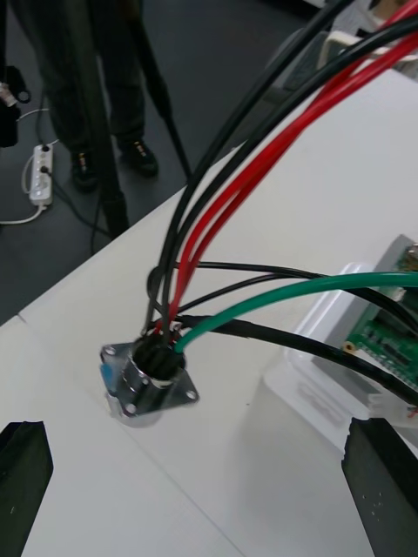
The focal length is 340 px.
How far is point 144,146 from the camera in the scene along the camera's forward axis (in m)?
1.40

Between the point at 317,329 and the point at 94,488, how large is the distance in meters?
0.26

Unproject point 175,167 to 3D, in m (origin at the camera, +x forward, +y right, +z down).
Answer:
(1.449, -0.129, -0.466)

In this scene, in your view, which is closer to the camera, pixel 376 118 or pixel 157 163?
pixel 376 118

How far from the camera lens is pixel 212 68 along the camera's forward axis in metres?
1.82

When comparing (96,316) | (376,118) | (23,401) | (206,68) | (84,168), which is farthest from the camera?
(206,68)

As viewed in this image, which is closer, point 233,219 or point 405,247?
point 405,247

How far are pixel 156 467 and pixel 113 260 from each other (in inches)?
9.74

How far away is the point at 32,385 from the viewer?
14.19 inches

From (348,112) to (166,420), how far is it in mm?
621

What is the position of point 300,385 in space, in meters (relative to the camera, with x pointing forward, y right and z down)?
(0.303, 0.084, 0.097)

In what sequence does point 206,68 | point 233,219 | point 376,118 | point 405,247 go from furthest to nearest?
point 206,68 > point 376,118 > point 233,219 > point 405,247

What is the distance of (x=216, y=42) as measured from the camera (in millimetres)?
1960

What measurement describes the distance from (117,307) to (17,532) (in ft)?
1.10

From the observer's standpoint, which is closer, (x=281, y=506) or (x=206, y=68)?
(x=281, y=506)

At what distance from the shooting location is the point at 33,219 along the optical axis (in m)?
1.29

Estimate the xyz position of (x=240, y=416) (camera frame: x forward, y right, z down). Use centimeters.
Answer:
(36.4, 3.7, 14.9)

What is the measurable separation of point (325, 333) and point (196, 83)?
1797mm

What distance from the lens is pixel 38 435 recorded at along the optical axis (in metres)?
0.10

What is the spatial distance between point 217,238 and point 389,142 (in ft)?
1.27

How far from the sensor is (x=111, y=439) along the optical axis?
34.2cm

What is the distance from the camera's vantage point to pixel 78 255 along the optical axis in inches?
48.56

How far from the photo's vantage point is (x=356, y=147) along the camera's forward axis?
0.59 metres
